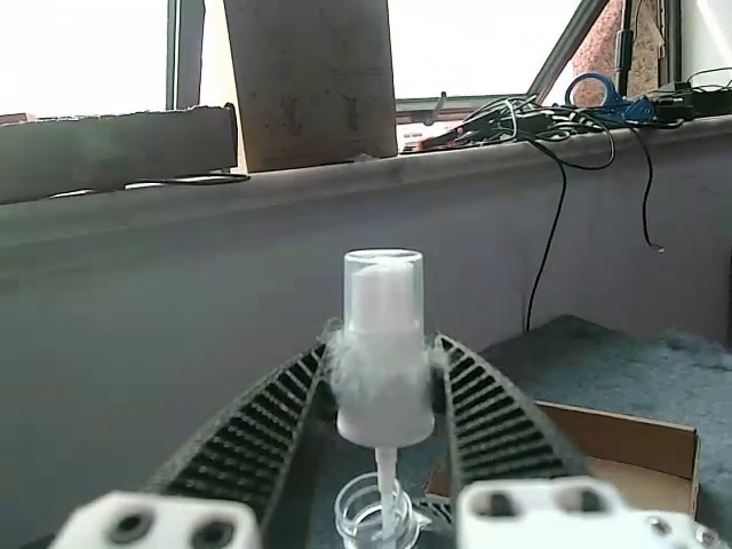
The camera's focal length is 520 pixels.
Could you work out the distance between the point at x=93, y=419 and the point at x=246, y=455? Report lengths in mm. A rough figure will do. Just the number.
407
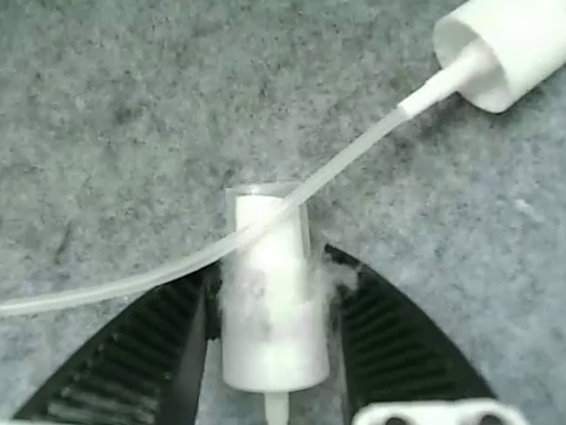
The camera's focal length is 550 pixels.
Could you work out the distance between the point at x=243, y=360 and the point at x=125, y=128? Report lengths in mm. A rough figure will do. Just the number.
61
